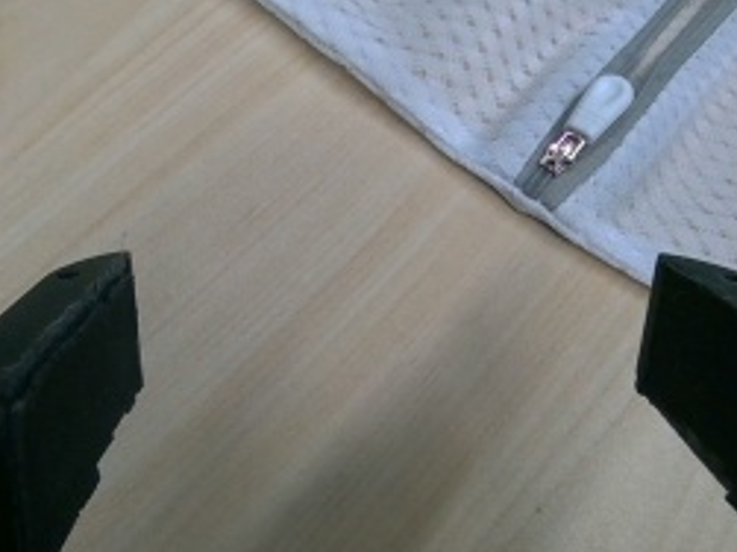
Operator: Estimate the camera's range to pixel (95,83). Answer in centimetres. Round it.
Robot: 16
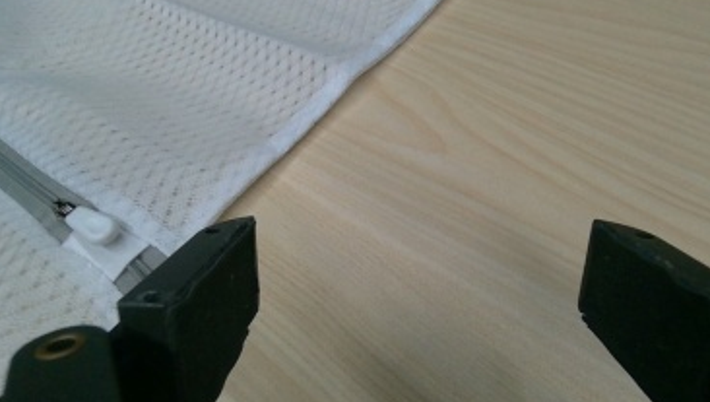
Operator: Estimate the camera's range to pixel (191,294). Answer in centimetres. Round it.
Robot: 7
